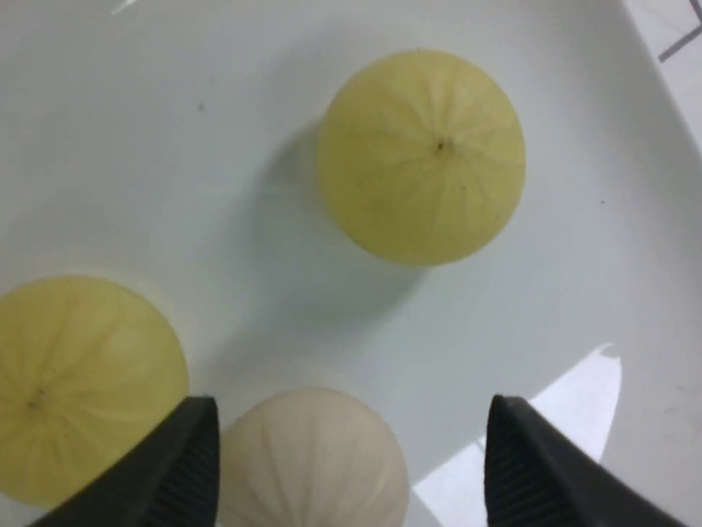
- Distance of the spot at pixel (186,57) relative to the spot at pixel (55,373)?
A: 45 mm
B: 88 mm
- B
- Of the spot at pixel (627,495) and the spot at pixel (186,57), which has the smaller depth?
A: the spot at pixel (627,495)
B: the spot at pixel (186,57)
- A
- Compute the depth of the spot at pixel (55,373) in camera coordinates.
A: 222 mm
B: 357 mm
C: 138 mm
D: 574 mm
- C
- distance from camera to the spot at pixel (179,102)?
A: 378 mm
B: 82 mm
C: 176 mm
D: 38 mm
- C
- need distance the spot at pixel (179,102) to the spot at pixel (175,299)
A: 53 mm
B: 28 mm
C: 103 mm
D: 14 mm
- A
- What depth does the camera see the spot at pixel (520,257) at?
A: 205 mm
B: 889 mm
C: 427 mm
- A
